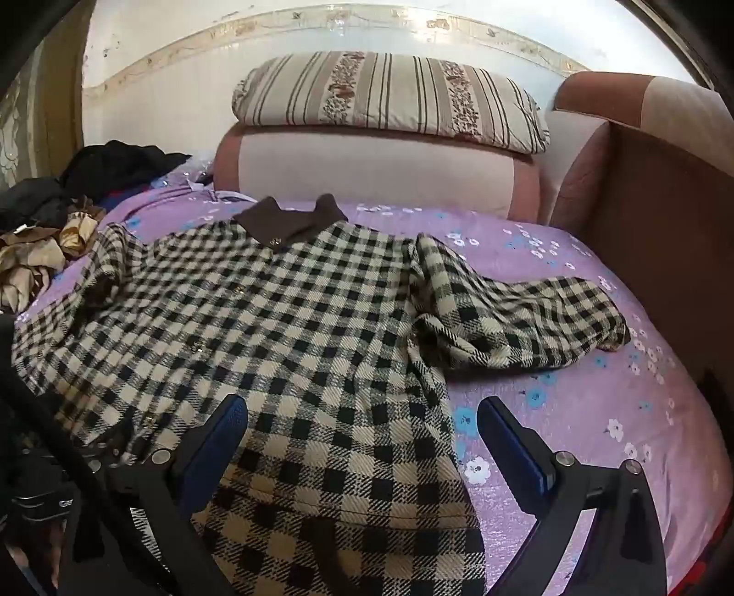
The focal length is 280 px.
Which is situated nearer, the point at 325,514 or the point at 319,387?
the point at 325,514

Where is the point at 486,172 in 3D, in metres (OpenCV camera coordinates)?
(0.268, -0.306, 0.508)

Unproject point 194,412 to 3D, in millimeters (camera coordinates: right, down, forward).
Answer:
(-116, 68, 163)

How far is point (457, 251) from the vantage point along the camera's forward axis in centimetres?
38.3

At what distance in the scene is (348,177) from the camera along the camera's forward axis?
1.754 feet

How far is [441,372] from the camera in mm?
212

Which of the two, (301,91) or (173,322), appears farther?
(301,91)

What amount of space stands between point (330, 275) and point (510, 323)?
0.20m

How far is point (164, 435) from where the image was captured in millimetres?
142

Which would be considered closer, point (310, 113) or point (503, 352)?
point (503, 352)

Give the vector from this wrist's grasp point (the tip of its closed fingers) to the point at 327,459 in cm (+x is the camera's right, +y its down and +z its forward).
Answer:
(-2.1, 4.5, 1.5)

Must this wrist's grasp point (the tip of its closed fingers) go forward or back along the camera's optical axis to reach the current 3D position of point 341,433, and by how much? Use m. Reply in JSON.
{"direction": "forward", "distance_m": 0.034}

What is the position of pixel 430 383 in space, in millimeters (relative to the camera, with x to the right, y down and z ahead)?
(51, 51, 200)

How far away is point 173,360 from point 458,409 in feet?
0.77

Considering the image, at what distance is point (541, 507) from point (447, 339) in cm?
14.3

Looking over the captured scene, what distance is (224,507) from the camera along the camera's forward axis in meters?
0.12

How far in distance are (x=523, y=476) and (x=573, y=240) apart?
666 mm

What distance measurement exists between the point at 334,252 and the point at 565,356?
28.9 cm

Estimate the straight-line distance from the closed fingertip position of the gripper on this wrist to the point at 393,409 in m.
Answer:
0.05

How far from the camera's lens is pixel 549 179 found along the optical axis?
1.726 ft

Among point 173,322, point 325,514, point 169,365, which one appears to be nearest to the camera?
point 325,514

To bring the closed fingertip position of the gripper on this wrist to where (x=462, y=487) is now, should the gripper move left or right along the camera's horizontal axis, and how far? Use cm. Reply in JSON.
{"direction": "right", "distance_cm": 5.3}

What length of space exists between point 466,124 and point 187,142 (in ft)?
2.87

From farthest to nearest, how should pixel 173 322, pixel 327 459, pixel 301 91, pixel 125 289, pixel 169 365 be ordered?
pixel 301 91
pixel 125 289
pixel 173 322
pixel 169 365
pixel 327 459

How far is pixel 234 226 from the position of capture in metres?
0.37

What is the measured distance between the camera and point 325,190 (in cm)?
55.0

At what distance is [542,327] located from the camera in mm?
224
